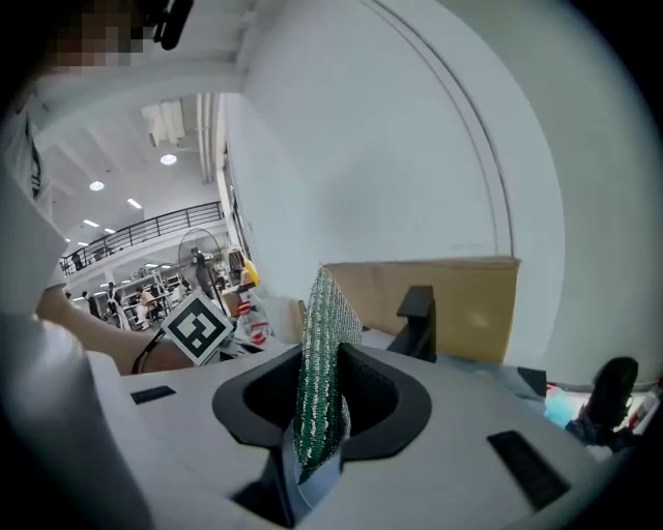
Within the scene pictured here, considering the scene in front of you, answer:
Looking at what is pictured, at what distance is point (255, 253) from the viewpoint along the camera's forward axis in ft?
5.607

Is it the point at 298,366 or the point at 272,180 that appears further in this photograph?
the point at 272,180

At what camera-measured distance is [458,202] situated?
23.8cm

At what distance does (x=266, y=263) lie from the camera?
4.659ft

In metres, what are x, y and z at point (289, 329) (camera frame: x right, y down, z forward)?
(-0.296, 0.463, 1.052)

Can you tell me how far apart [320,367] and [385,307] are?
0.380m

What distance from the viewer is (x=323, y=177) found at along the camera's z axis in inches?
19.74

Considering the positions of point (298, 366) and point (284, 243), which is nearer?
point (298, 366)

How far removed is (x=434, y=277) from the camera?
0.291 m

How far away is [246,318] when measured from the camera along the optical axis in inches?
37.60

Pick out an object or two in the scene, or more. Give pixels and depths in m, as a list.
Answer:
- scrubber [323, 363]: 0.082 m

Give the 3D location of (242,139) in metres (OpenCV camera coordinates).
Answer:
(-0.807, -1.151, 1.097)

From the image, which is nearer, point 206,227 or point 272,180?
point 272,180

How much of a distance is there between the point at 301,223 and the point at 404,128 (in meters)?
0.541

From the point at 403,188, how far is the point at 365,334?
40.2 cm

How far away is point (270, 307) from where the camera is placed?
3.387 ft

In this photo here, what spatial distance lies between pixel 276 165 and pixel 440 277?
902mm

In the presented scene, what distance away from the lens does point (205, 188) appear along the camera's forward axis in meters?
4.146
